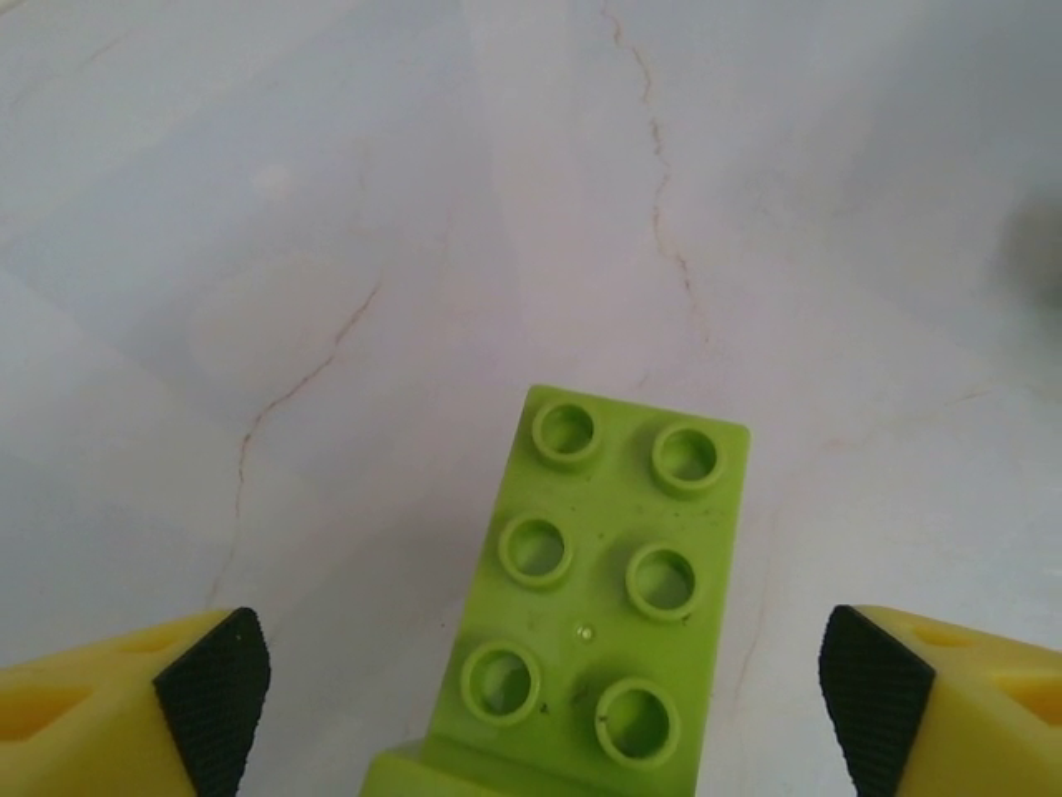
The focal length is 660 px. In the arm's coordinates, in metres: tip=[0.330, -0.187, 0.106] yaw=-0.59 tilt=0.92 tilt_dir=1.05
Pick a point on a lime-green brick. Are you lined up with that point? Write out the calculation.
Lime-green brick: at (576, 681)
Spot straight below the gripper: (542, 640)
Error right in the picture ≈ 0.006 m
Error up in the picture ≈ -0.007 m
Picture right, in the arm's axes = (cos(yaw), sin(yaw)) = (cos(-0.59), sin(-0.59)) = (0.831, -0.556)
Picture up, in the arm's axes = (-sin(yaw), cos(yaw)) = (0.556, 0.831)
Move = error right × picture right + error up × picture up = 0.006 × (0.831, -0.556) + (-0.007) × (0.556, 0.831) = (0.001, -0.009) m
New position = tip + move = (0.330, -0.187) + (0.001, -0.009) = (0.331, -0.196) m
Distance to move = √(0.001² + (-0.009)²) = 0.009 m
Lined up (within 0.02 m)? 0.009 < 0.02, so yes
